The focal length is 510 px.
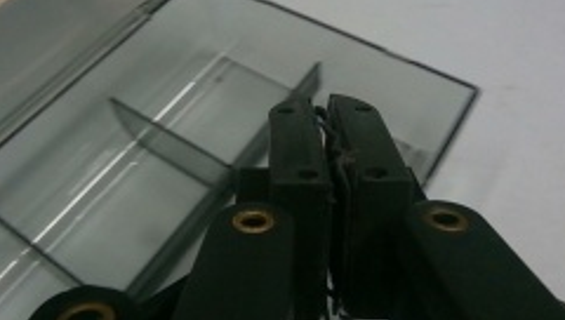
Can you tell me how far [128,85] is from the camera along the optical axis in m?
0.208

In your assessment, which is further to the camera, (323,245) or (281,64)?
(281,64)

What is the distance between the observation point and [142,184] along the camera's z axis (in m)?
0.201

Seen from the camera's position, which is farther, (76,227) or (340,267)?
(76,227)

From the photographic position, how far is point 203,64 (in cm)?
23.5

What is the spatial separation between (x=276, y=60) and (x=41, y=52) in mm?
121

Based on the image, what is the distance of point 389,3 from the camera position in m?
0.262

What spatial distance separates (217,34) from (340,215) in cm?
16.6

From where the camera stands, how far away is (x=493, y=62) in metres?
0.238

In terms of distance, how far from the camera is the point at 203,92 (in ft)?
0.746

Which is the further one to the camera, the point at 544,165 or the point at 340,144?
the point at 544,165

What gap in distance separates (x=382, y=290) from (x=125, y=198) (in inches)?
5.49

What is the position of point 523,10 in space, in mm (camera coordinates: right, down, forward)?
(123, -76, 257)

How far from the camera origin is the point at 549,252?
0.617 feet

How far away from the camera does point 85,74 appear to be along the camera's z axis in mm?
186

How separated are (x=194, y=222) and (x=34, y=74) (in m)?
0.119

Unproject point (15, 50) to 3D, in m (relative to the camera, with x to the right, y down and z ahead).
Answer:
(-0.133, -0.055, 0.247)
